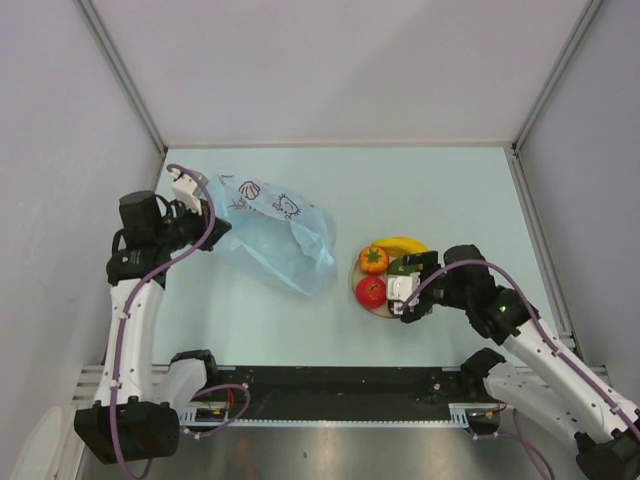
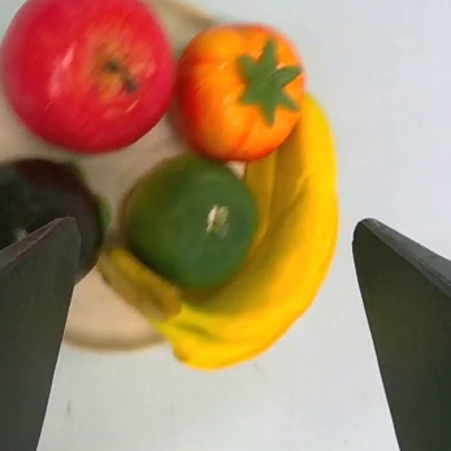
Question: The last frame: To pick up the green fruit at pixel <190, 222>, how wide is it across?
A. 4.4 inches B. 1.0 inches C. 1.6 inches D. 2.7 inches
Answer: D

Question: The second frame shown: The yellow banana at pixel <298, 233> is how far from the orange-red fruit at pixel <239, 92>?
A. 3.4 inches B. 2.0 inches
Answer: A

